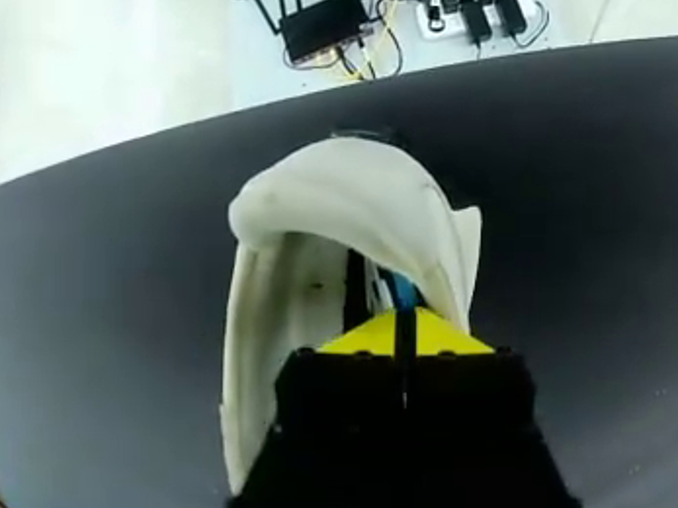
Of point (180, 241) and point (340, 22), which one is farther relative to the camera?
point (340, 22)

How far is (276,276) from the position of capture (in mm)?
131

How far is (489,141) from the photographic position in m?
0.186

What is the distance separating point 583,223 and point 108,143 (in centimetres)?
133.8

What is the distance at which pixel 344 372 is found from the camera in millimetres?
79

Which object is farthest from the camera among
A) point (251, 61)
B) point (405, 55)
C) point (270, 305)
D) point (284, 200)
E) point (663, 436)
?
point (251, 61)

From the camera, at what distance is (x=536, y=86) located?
0.586 ft

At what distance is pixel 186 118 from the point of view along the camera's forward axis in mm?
1070

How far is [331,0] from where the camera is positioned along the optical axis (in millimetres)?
813

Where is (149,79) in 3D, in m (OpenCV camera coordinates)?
(-0.609, -0.501, 1.101)

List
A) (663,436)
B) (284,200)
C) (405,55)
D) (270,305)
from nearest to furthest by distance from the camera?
(284,200) → (270,305) → (663,436) → (405,55)

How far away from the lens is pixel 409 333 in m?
0.103

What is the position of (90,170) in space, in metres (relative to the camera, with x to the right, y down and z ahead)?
(-0.172, -0.046, 0.242)

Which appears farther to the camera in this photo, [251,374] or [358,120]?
[358,120]

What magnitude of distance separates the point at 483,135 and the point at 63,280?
294 mm

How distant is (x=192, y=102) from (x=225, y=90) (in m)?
0.112

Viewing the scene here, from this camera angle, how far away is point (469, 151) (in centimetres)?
18.8

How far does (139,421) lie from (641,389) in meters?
0.309

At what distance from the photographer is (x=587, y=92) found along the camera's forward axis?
0.172 metres

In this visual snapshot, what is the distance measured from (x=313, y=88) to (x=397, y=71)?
19.3cm

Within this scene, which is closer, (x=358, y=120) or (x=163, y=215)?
(x=358, y=120)

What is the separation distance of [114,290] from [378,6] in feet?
2.768

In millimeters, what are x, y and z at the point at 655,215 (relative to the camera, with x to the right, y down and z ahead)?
(164, -12, 169)
